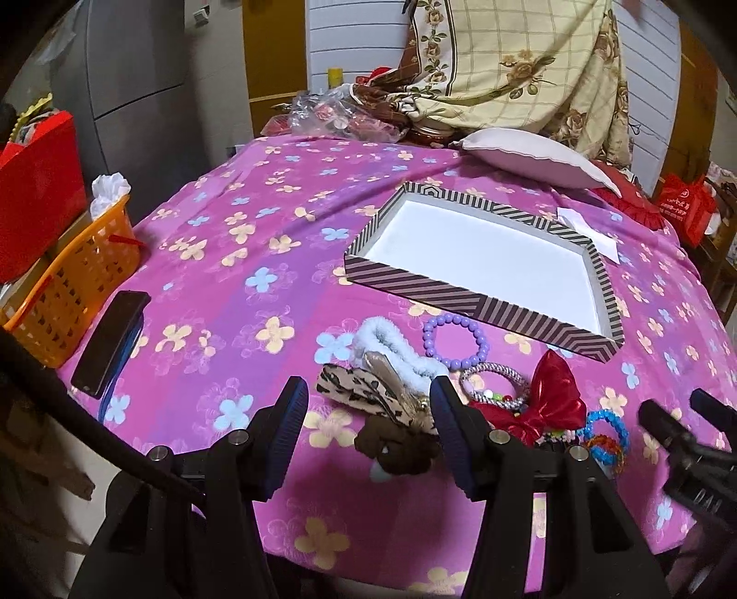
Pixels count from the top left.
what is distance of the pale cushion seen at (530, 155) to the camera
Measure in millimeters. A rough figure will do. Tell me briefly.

Estimated at 468 millimeters.

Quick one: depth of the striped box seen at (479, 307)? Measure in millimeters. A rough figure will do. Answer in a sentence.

Its depth is about 266 millimeters.

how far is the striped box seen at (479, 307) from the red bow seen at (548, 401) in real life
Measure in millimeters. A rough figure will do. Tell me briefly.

Close to 119 millimeters.

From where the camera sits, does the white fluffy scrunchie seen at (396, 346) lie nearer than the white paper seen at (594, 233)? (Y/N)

Y

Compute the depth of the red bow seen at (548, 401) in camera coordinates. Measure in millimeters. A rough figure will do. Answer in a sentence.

The depth is 176 millimeters.

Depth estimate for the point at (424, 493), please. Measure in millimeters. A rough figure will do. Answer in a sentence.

The depth is 173 millimeters.

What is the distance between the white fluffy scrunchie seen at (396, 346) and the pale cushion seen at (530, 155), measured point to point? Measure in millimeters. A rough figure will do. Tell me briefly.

About 546 millimeters, straight-line.

